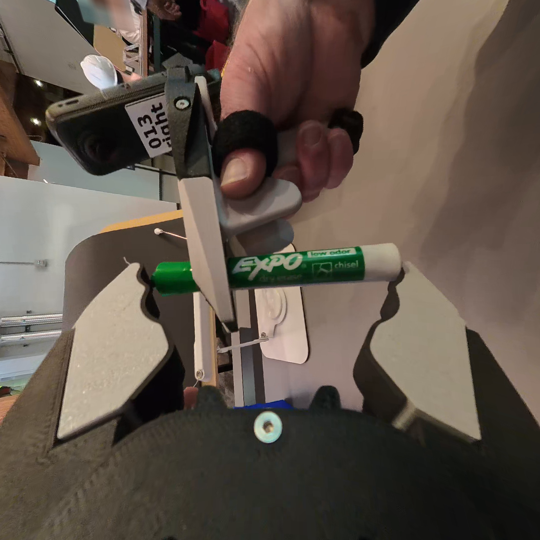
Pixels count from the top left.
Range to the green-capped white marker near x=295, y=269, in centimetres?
10.6 centimetres
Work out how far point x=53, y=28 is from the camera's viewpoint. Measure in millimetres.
4488 millimetres
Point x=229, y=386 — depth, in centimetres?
246.9 centimetres
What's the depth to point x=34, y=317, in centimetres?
323.7 centimetres
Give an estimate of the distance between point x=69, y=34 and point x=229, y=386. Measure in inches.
290.8 inches
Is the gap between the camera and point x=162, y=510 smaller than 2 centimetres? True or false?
False
